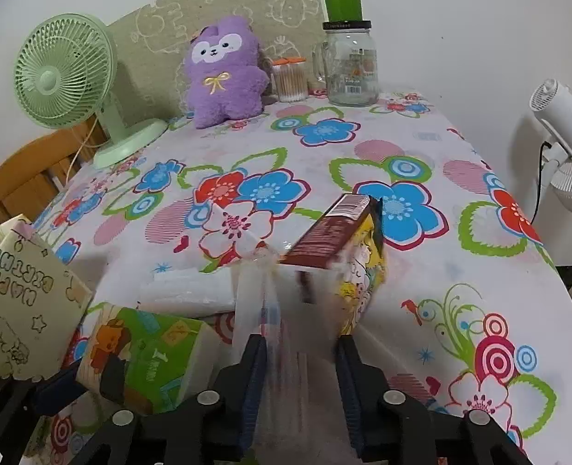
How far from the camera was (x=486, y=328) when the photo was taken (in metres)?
0.124

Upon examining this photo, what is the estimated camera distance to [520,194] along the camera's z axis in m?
0.590

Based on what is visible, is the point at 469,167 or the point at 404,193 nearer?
the point at 404,193

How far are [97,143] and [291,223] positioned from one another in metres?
0.633

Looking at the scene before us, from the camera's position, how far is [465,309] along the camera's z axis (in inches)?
5.38

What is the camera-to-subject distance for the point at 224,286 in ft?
0.535

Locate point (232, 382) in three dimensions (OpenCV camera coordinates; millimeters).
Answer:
(-18, 48, 82)

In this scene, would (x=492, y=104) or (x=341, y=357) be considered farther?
(x=492, y=104)

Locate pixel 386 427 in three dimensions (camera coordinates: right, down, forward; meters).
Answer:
(0.028, 0.053, 0.062)

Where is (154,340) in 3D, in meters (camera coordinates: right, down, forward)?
(-0.063, 0.049, 0.117)

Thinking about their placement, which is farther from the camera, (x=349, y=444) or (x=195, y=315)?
(x=195, y=315)

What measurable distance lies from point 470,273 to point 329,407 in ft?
0.397

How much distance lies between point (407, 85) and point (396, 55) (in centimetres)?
6.8

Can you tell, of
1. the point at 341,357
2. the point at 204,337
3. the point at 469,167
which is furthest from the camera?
the point at 469,167

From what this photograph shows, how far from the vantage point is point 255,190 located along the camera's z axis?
0.261 m

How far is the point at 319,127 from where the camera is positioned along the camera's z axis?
1.156ft

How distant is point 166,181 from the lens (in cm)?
32.3

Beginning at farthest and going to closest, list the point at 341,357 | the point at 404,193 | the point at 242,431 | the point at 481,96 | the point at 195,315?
the point at 481,96, the point at 404,193, the point at 195,315, the point at 341,357, the point at 242,431

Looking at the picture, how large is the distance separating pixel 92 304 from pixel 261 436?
18.0 centimetres

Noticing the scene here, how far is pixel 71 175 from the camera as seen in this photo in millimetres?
633

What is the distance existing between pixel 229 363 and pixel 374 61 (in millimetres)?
432

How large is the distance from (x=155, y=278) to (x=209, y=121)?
33.0cm

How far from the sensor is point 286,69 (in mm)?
412
